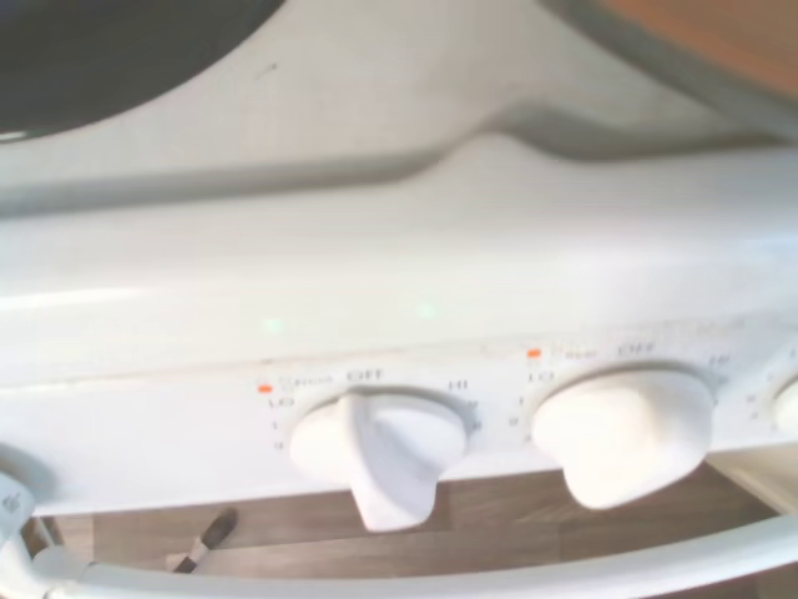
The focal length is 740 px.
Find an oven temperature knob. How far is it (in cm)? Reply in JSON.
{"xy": [387, 446], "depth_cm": 19.8}
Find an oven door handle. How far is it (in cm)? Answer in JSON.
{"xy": [763, 545], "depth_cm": 29.4}
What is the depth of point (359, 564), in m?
1.047
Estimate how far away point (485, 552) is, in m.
1.048
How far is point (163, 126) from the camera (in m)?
0.176
